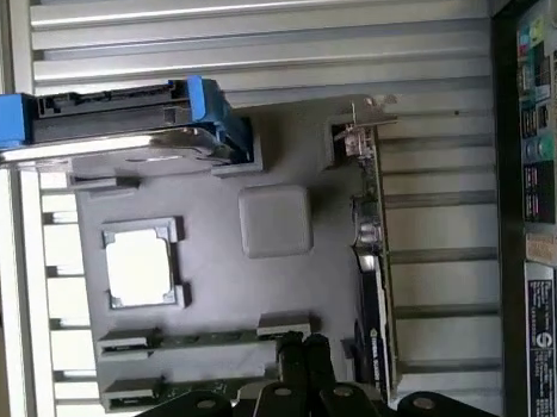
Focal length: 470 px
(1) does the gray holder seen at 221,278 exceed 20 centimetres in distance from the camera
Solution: yes
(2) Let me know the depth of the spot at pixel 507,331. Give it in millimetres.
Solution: Looks like 309 millimetres.
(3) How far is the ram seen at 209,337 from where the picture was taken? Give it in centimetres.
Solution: Its depth is about 32.3 centimetres.
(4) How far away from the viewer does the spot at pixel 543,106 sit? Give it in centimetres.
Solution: Somewhere near 27.9 centimetres.
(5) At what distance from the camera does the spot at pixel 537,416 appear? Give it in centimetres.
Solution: It's 30.9 centimetres away.
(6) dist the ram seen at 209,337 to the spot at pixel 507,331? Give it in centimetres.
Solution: About 20.0 centimetres, straight-line.
